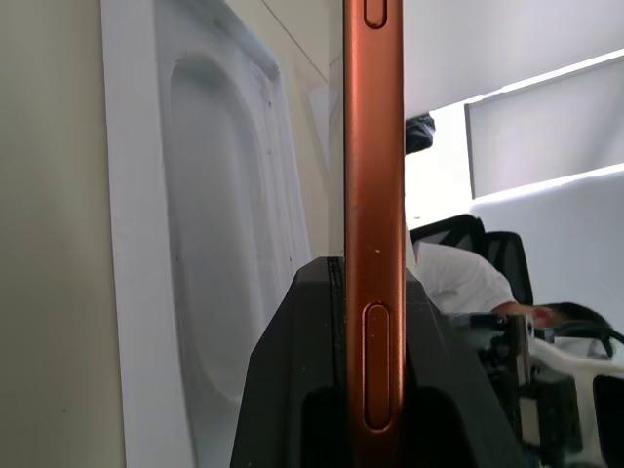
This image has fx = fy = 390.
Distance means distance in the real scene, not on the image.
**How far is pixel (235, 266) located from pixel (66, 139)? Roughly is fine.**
8 cm

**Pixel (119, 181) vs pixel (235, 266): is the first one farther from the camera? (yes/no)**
No

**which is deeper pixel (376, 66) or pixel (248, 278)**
Pixel (248, 278)

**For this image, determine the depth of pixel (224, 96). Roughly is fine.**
18 cm

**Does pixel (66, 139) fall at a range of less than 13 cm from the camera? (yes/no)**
Yes

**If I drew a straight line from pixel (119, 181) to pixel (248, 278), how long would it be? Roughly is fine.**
8 cm

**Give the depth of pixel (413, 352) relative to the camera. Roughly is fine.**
6 cm

